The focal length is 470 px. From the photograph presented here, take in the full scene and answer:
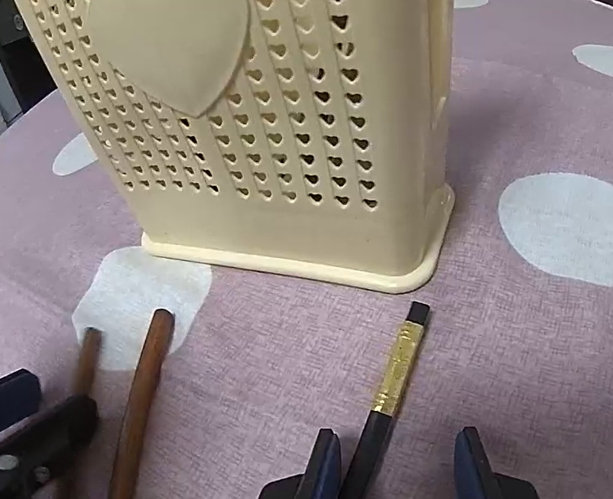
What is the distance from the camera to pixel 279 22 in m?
0.104

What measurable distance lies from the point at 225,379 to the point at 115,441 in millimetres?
47

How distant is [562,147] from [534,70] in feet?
0.309

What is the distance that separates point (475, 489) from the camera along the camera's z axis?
0.084m

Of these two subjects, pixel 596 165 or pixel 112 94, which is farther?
pixel 596 165

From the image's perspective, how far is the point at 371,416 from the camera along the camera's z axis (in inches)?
5.08

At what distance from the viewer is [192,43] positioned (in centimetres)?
11.7

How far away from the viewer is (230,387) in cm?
15.0

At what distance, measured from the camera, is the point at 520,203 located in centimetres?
18.1

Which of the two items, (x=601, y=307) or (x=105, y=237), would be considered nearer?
(x=601, y=307)

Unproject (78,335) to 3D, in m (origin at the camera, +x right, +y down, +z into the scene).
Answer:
(-0.100, 0.033, 0.185)

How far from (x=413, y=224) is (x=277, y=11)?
7.9 cm

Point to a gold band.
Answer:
[389,389]

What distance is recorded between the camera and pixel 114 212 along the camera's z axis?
0.242 m

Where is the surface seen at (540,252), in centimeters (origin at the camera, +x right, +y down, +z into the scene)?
(8.7, -0.1, 16.1)

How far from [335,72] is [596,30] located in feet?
1.138

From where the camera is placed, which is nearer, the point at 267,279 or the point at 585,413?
the point at 585,413

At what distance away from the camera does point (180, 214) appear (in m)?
0.183
